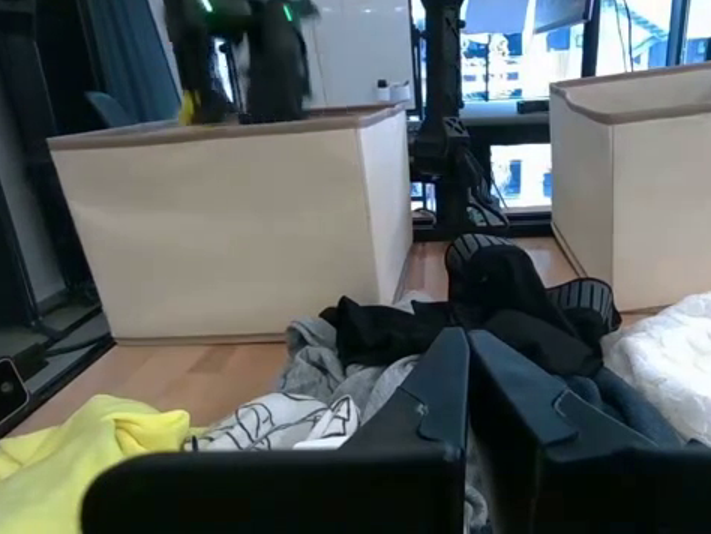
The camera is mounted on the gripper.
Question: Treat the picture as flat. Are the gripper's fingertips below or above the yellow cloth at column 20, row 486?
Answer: above

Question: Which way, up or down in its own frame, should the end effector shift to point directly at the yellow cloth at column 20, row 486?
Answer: down

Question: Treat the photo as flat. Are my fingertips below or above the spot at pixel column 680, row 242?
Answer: below

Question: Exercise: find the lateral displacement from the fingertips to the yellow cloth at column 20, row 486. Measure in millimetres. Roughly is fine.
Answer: 212 left

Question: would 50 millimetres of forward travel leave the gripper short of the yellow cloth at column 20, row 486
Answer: yes

